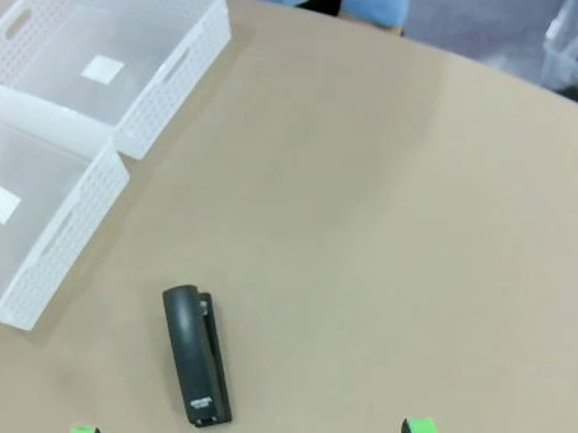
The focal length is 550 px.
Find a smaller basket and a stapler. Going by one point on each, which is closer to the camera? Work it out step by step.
Smaller basket: pixel (156, 43), depth ≈ 63.3 cm
Stapler: pixel (195, 355), depth ≈ 43.9 cm
Compare the depths: 43.9 < 63.3
Closer to the camera: stapler
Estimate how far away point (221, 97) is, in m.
0.58
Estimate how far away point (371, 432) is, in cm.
43.1
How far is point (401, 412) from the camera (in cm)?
43.1
